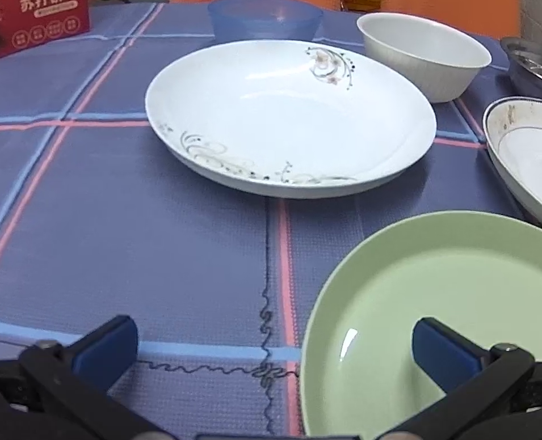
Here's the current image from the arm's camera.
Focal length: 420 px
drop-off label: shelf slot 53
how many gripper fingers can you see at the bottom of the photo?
there are two gripper fingers in view.
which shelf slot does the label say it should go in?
slot 53
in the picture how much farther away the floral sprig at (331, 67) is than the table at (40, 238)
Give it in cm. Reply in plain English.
The camera's distance to the floral sprig at (331, 67) is greater than its distance to the table at (40, 238) by 11.5 cm.
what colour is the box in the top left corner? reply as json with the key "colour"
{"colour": "red"}
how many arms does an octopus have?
an octopus has eight arms.
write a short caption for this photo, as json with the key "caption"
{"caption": "a robot gripper over a checked tablecloth set with plates and bowls"}
